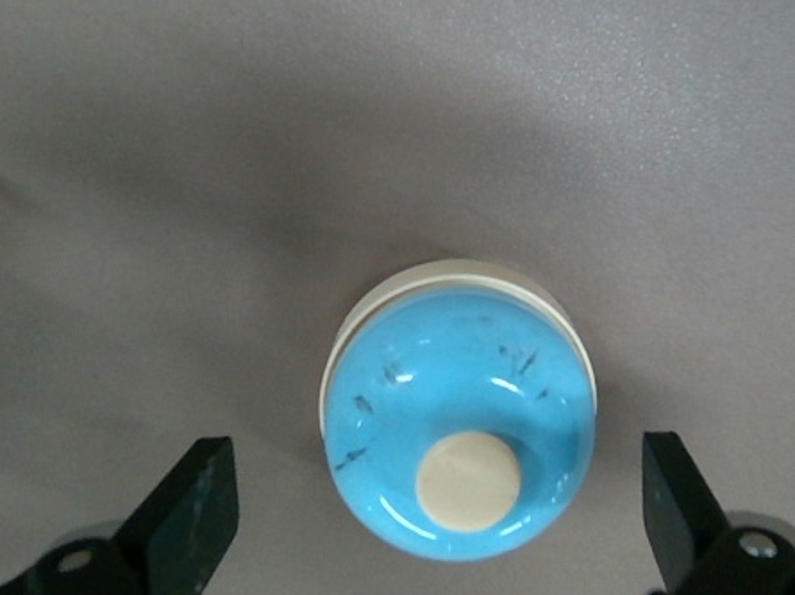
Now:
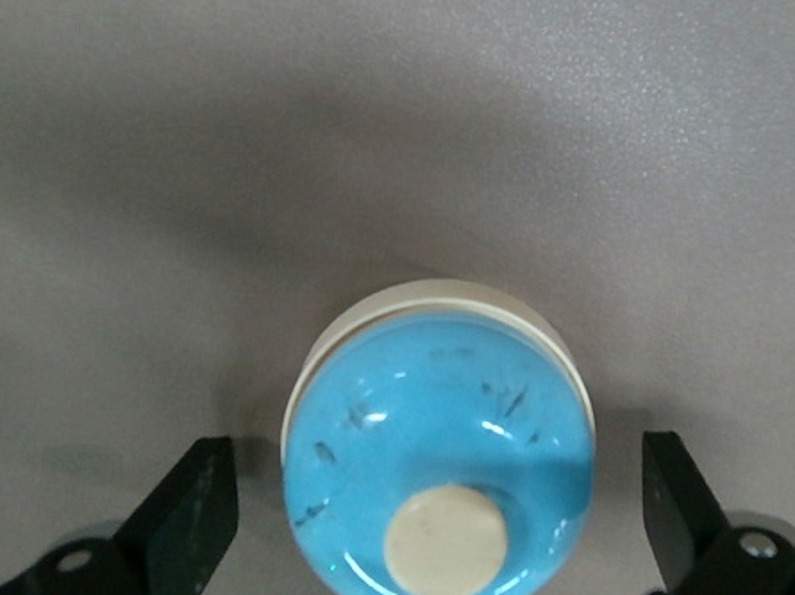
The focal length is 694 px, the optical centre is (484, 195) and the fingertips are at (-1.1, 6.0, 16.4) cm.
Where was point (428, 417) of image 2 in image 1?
[452, 376]
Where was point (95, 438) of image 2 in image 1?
[149, 399]
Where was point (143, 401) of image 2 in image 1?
[194, 366]
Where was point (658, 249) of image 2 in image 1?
[653, 234]
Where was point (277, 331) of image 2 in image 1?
[314, 304]
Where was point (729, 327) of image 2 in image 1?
[716, 304]
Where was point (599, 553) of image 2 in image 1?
[598, 506]
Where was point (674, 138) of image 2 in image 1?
[668, 135]
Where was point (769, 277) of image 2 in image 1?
[751, 260]
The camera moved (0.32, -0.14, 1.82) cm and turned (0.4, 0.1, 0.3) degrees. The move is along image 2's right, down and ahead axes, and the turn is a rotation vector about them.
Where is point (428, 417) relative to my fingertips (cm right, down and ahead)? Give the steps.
Match in image 1: (452, 376)
Lens distortion: small
With the camera's turn undone = (452, 376) rotated by (-0.4, -0.1, -0.3) degrees = (452, 381)
Disparity in y = 381 - 417 = -36 px
Pixels from centre = 381 - 195 = 186 px
Depth = (focal length × move down - pixels from centre × move ahead) / disparity = (694 × (-0.14) - 186 × 1.82) / (-36) = (-97.16 - 338.52) / (-36) = -435.68 / (-36) = 12.1 cm
Right of the camera = (x - centre x) × depth / focal length = (428 - 484) × 12.1 / 694 = -1.0 cm
Down from the camera = (y - centre y) × depth / focal length = (417 - 195) × 12.1 / 694 = 3.9 cm
Offset = (right, down, depth) - fingertips = (-1.0, 3.9, 12.1) - (-1.1, 6.0, 16.4) = (0.1, -2.1, -4.3) cm
Between the fingers? no
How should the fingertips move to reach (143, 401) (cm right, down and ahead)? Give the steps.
Match in image 1: (194, 366)
Lens distortion: small
With the camera's turn undone = (194, 366) rotated by (-0.4, -0.1, -0.3) degrees = (193, 373)
Disparity in x = 193 - 143 = 50 px
Pixels from centre = 193 - 484 = -291 px
Depth = (focal length × move right - pixels from centre × move ahead) / disparity = (694 × 0.32 - (-291) × 1.82) / 50 = (222.08 - (-529.62)) / 50 = 751.7 / 50 = 15.0 cm
Right of the camera = (x - centre x) × depth / focal length = (143 - 484) × 15.0 / 694 = -7.4 cm
Down from the camera = (y - centre y) × depth / focal length = (401 - 195) × 15.0 / 694 = 4.5 cm
Offset = (right, down, depth) - fingertips = (-7.4, 4.5, 15.0) - (-1.1, 6.0, 16.4) = (-6.3, -1.5, -1.4) cm
Between the fingers? no
